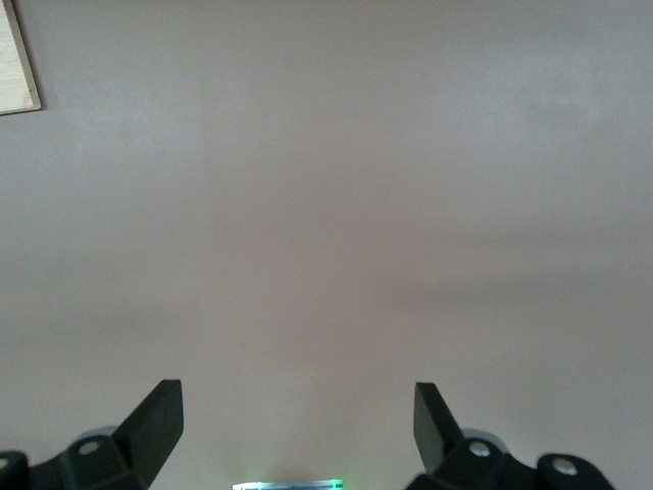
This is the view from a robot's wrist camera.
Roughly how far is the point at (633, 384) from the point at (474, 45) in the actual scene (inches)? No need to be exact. 24 in
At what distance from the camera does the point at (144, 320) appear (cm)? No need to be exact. 62 cm
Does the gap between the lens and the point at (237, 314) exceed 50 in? no
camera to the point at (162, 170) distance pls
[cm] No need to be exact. 57 cm
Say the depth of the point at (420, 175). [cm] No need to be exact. 58 cm
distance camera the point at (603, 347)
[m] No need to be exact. 0.65 m
